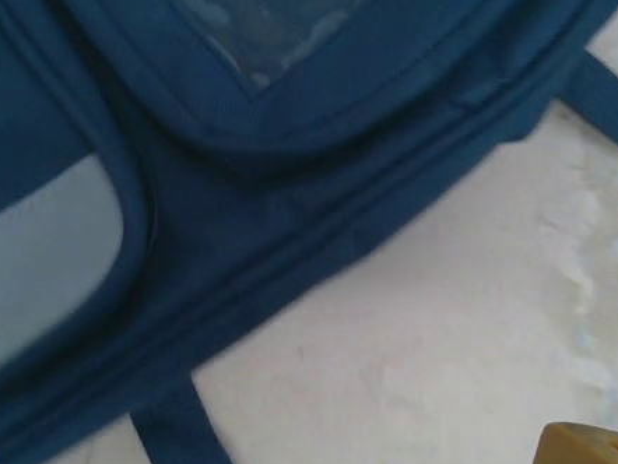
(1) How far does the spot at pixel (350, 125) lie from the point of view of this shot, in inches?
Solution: 5.4
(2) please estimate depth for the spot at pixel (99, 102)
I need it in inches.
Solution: 5.6
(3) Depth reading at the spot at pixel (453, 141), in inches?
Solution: 5.8
